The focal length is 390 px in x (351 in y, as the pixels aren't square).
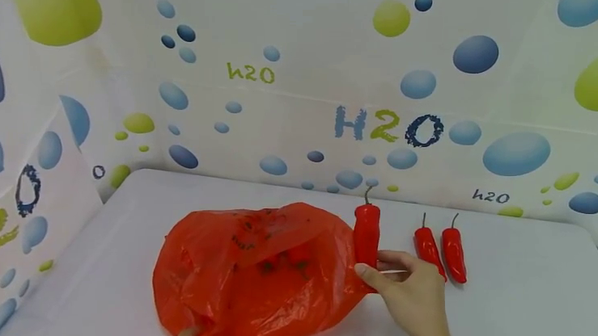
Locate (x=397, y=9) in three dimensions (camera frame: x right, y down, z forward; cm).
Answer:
(13.6, -24.6, 51.5)

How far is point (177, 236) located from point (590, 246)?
0.821 meters

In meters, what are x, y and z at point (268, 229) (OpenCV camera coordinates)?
(-0.045, 0.107, 0.634)

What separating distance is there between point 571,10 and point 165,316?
741mm

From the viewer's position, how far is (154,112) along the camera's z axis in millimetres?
788

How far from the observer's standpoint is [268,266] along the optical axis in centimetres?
66.7

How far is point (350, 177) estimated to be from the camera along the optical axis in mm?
814

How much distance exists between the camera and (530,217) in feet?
2.694

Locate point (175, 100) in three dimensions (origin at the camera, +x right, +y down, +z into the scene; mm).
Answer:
(-217, -136, 736)

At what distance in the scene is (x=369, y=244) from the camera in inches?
20.30

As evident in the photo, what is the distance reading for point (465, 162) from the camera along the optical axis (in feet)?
2.372

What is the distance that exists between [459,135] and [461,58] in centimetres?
17.7

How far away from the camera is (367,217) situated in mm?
527

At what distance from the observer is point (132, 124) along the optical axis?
2.716 ft

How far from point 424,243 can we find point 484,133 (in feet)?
0.842

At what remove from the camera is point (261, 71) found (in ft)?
2.123

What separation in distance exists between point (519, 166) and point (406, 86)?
0.314 meters

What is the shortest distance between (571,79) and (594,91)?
50mm
